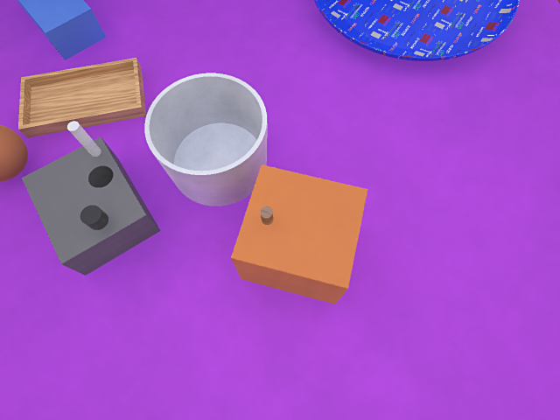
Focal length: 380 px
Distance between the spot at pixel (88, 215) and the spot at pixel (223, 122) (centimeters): 17
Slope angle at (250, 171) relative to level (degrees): 87
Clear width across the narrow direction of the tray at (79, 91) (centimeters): 6
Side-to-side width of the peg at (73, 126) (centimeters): 1
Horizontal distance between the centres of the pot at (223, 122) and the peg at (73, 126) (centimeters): 11
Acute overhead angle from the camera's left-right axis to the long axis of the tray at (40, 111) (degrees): 12
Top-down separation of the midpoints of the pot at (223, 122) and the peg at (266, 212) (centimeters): 11
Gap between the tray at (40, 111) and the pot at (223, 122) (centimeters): 5
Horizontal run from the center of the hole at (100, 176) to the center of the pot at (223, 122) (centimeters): 10
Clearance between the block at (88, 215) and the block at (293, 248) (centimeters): 9
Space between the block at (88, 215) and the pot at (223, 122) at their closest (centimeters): 3
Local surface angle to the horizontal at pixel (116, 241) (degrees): 90
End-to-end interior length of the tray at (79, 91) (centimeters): 12
